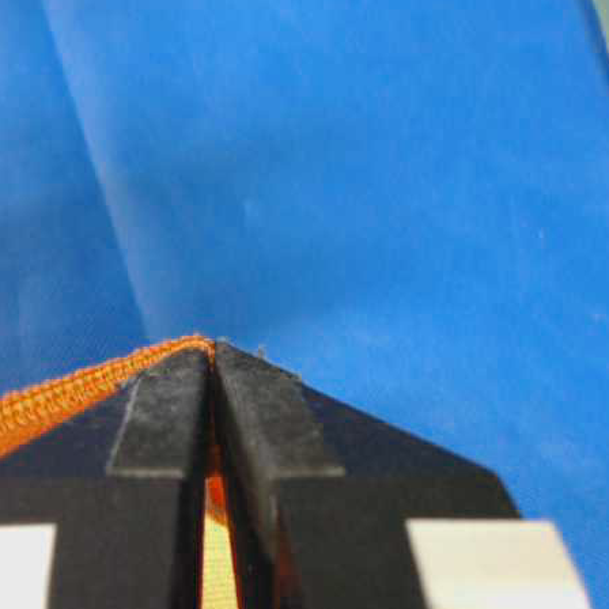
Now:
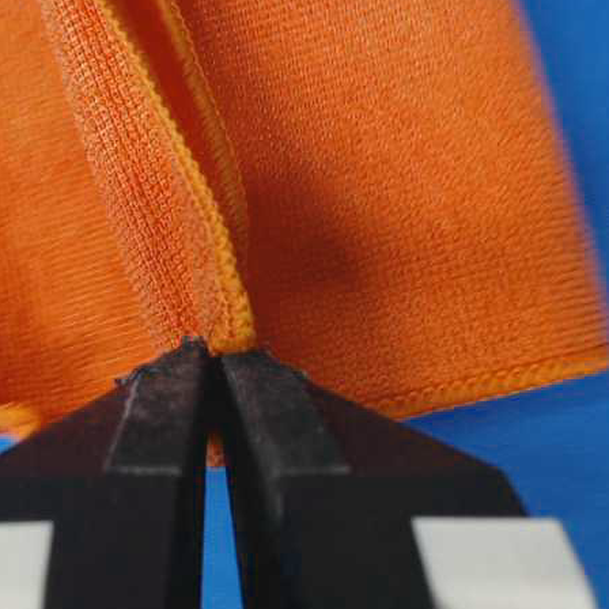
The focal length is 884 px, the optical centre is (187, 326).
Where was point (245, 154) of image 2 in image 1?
out of view
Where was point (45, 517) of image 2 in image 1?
on the gripper
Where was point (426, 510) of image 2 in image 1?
on the gripper
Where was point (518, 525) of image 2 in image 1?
on the gripper
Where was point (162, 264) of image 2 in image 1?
out of view
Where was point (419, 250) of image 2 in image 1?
out of view
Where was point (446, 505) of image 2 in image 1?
on the gripper
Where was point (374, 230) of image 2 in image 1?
out of view
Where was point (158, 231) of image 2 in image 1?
out of view
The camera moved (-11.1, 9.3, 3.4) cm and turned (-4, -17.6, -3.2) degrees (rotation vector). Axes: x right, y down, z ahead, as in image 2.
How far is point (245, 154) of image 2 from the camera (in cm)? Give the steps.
In image 1: out of view, so can't triangulate
Estimated depth ≈ 18.5 cm
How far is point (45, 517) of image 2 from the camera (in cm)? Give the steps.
In image 1: it moves with the camera, so can't triangulate
Estimated depth ≈ 8.2 cm
